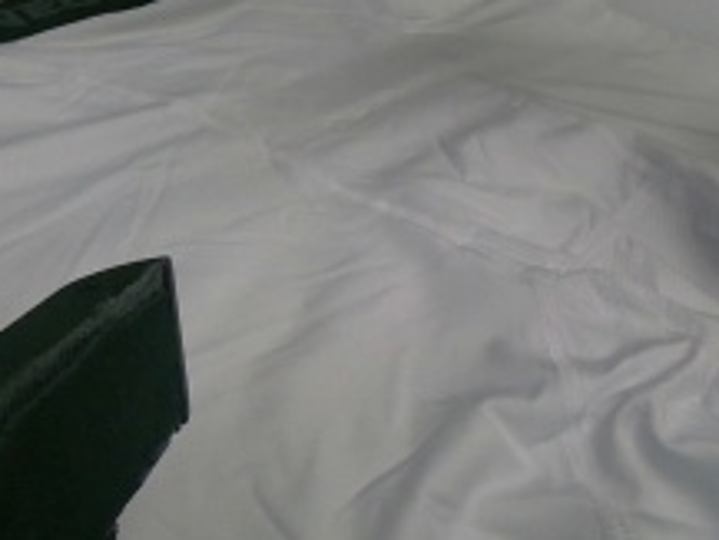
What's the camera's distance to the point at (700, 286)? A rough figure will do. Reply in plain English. The camera is 9 inches from the point at (700, 286).
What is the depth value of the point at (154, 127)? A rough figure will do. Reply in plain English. Somewhere near 11 inches.
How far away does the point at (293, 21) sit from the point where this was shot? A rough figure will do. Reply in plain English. 14 inches, roughly.
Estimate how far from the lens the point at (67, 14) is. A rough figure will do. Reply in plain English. Looks like 13 inches.
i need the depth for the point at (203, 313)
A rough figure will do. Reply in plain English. Roughly 8 inches.
